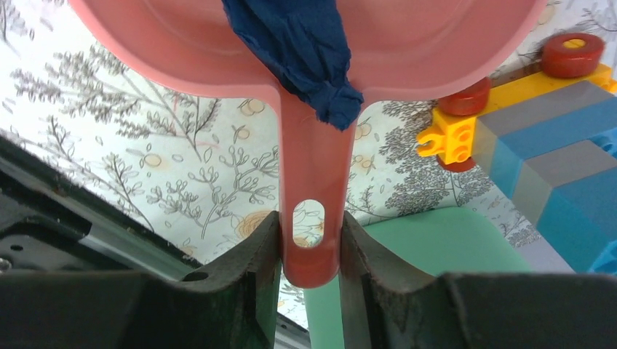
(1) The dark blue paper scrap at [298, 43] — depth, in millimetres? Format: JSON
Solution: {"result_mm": 98}
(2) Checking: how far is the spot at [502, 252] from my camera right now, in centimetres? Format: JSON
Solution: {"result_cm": 24.2}
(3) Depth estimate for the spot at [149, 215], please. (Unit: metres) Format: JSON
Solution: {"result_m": 0.211}
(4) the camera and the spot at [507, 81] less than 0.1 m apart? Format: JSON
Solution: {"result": false}
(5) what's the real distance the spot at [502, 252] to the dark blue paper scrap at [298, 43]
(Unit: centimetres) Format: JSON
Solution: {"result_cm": 23.2}
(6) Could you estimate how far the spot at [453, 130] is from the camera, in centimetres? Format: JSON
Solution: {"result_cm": 18.0}
